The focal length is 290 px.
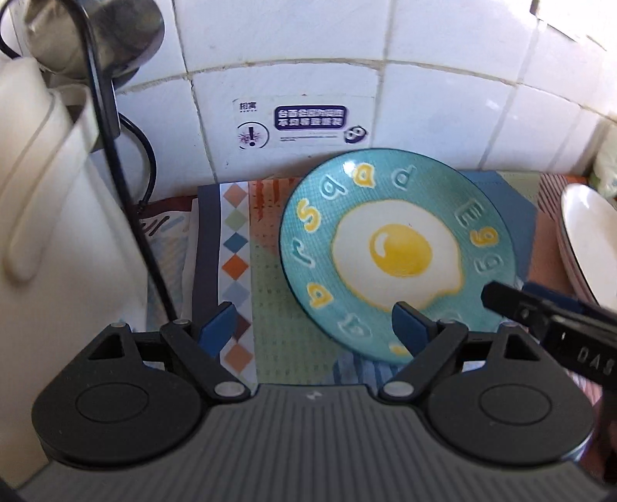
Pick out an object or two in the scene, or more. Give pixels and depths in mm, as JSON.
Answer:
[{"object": "tiled wall", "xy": [289, 39], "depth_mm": 171}, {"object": "patterned mat", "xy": [270, 309], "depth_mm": 205}]

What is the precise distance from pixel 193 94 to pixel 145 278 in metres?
0.150

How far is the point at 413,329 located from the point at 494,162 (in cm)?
29.4

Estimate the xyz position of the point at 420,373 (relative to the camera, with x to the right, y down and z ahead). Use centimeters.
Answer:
(2.8, 3.5, 6.5)

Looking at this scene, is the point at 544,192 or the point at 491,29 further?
the point at 544,192

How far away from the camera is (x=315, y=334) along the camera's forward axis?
197 mm

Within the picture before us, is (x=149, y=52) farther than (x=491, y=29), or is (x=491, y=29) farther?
(x=491, y=29)

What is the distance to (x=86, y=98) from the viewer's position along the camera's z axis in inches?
4.07

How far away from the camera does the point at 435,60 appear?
0.629 feet

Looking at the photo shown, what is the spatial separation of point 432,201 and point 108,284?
273 mm

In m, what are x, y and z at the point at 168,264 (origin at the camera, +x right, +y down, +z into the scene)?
(-0.122, 0.021, 0.223)

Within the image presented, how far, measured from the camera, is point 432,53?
186 mm

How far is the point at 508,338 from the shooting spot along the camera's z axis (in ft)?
0.251

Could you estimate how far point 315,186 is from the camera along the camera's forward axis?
246 millimetres

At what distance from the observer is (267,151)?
25.4 centimetres

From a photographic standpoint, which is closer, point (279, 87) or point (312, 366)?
point (312, 366)

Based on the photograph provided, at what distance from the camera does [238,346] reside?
0.188 meters

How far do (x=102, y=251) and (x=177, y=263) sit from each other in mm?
95
